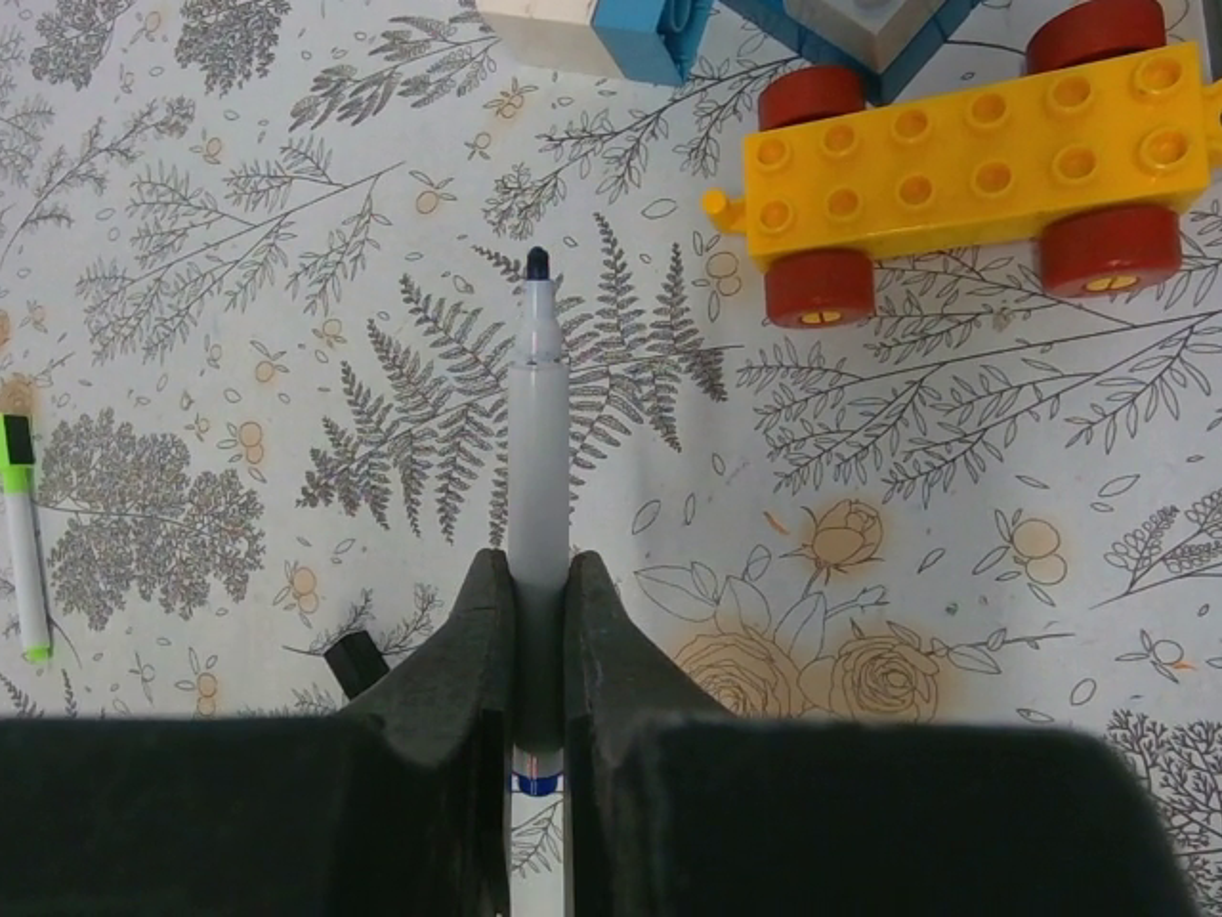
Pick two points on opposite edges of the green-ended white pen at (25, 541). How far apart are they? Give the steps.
Physical size ≈ 10.5 cm
Endpoints: (7, 415), (43, 659)
Size in the image = √((43 − 7)² + (659 − 415)²) = 247 px
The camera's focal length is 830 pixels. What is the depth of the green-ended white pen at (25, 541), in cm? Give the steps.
Distance from the camera = focal length × physical size / size in the image = 830 × 10.5 / 247 = 35.3 cm
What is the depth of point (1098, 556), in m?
0.197
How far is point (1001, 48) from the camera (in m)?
0.211
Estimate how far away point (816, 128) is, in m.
0.202
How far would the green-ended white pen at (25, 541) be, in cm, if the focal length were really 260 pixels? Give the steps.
Distance from the camera = focal length × physical size / size in the image = 260 × 10.5 / 247 = 11.1 cm
